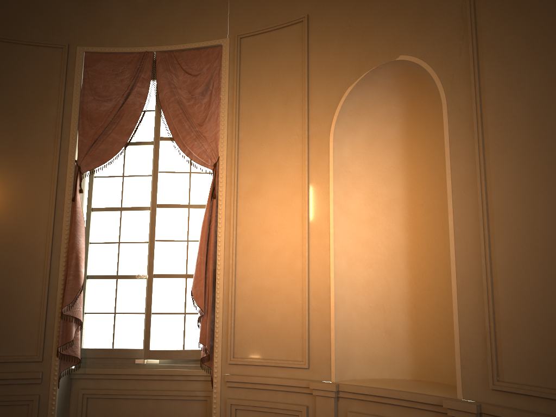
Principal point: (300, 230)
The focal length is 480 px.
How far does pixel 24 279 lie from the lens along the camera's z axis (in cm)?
404

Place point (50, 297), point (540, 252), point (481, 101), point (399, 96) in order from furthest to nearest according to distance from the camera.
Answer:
point (50, 297)
point (399, 96)
point (481, 101)
point (540, 252)

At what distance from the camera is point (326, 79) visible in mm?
3779

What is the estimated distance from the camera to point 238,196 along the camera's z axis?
158 inches

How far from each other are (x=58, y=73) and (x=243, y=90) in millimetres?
1723

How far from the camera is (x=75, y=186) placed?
419 cm

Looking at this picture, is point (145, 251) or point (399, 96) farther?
point (145, 251)

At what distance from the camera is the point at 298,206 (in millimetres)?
3753

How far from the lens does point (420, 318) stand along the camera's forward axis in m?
3.52

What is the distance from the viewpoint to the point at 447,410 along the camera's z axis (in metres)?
2.75

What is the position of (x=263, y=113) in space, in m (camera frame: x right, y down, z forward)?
(-0.31, -0.98, 4.03)

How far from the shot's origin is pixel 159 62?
4382 millimetres

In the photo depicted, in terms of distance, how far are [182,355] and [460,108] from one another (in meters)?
2.90

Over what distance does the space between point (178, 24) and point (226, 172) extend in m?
1.53

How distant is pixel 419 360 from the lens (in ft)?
11.5

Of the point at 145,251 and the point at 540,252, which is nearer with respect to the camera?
the point at 540,252

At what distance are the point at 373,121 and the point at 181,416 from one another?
9.56ft

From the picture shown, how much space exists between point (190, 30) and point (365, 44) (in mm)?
1737

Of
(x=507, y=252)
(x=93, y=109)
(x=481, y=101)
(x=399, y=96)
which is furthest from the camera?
(x=93, y=109)

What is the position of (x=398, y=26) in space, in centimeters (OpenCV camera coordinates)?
(70, -144, 341)

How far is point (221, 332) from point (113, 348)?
1.08 m

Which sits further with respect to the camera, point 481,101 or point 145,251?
point 145,251

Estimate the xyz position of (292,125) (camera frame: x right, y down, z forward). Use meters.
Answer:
(-0.06, -0.85, 3.89)
